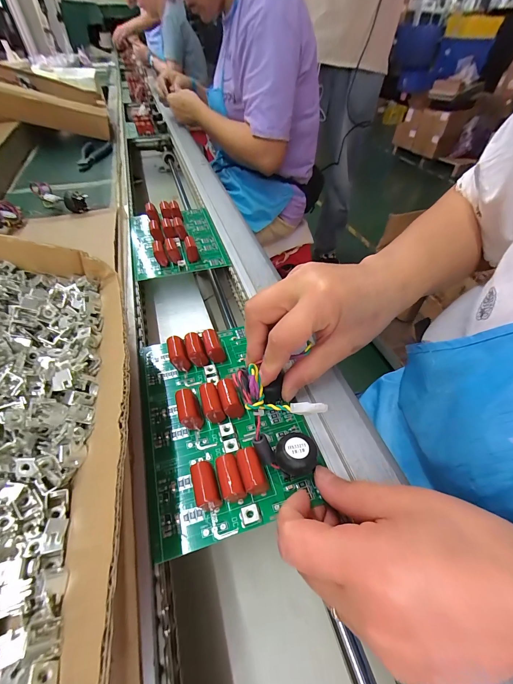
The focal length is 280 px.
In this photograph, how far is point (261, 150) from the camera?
2.556 feet

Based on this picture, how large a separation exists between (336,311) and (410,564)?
5.32 inches

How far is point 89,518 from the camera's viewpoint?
140 mm

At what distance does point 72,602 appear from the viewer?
0.384ft

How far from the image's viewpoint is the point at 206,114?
83.5 cm

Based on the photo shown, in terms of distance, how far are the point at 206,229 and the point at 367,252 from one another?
1.99 metres

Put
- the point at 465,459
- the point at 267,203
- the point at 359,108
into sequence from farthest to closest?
1. the point at 359,108
2. the point at 267,203
3. the point at 465,459

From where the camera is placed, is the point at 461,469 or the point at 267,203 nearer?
the point at 461,469

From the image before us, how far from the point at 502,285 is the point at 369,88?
140.7 cm

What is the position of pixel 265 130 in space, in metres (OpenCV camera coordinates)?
(0.024, -0.497, 0.745)

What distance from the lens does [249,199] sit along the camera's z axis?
3.016 feet

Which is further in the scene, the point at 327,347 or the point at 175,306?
the point at 175,306

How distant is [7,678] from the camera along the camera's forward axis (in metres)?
0.10

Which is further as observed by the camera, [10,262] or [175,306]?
[175,306]

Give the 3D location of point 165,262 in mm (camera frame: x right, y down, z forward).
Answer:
(-118, -96, 384)

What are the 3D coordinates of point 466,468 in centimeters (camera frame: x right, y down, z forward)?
(14.4, 8.9, 17.8)

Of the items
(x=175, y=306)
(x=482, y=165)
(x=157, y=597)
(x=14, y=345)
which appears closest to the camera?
(x=157, y=597)

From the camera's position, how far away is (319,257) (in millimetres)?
1908

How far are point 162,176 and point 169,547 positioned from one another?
114.0 cm

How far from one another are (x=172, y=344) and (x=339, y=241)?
1.92 m

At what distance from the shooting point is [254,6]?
2.150ft

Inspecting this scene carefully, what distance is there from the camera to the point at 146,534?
0.16m
